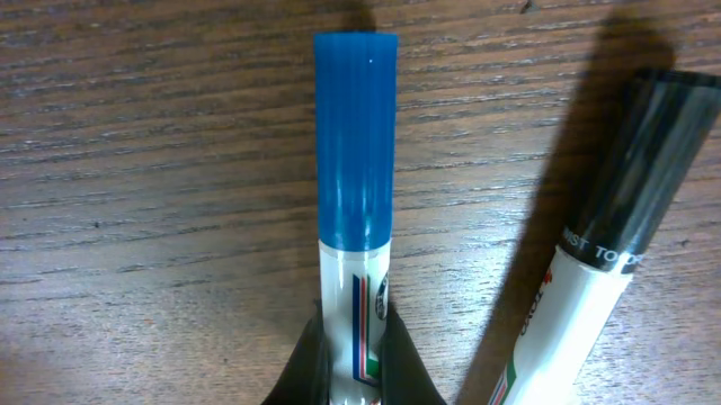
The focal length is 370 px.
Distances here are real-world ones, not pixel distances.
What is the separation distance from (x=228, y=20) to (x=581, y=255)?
0.09 m

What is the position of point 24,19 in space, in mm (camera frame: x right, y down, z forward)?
(-63, -34, 69)

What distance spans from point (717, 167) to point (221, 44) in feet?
0.36

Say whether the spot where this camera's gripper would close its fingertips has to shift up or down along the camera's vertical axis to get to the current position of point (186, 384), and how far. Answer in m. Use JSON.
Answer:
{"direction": "down", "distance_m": 0.019}

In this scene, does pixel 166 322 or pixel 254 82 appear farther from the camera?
pixel 166 322

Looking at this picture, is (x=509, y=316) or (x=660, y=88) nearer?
(x=660, y=88)

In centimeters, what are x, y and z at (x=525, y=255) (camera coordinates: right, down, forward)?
(4.2, 1.4, 9.0)

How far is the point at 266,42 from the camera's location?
70 mm

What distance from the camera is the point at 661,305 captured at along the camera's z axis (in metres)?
0.10

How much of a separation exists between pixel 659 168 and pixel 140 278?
0.12m

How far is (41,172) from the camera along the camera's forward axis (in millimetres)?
81

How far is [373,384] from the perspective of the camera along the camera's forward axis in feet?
0.27

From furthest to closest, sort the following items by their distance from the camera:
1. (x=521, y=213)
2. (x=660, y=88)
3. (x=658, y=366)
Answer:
(x=658, y=366) > (x=521, y=213) > (x=660, y=88)

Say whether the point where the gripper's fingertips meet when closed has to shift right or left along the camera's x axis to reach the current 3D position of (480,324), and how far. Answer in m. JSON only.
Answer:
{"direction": "right", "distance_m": 0.034}

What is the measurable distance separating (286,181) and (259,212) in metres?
0.01

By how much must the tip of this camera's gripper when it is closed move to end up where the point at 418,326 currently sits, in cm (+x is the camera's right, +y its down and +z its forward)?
(1.7, -0.1, 0.4)

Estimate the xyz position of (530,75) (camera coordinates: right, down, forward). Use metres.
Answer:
(0.035, -0.026, 0.074)

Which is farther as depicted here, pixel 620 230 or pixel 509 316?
pixel 509 316

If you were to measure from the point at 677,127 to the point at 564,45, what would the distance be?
2.5cm

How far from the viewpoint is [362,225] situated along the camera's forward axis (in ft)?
0.23

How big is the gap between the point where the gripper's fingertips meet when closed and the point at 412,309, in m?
0.02

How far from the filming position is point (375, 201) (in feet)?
0.22

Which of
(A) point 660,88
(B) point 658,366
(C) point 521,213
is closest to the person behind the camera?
(A) point 660,88

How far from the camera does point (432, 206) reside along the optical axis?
0.279ft

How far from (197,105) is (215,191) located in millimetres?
19

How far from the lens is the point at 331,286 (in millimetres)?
75

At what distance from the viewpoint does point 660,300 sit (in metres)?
0.10
